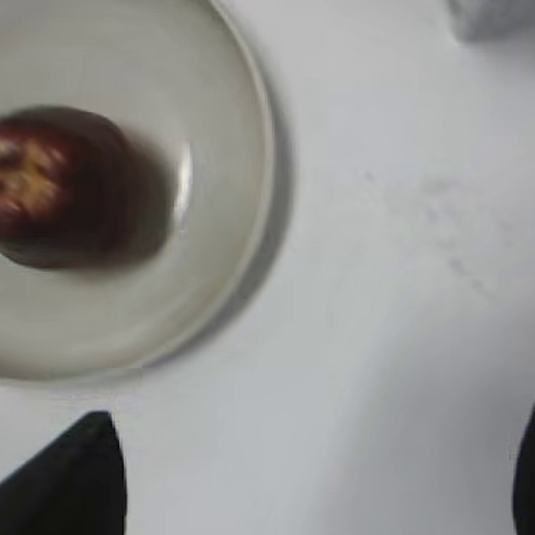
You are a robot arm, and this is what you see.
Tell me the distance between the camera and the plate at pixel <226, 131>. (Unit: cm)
32.8 centimetres
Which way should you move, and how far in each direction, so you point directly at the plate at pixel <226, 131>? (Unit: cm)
4.0 centimetres left, 1.7 centimetres up
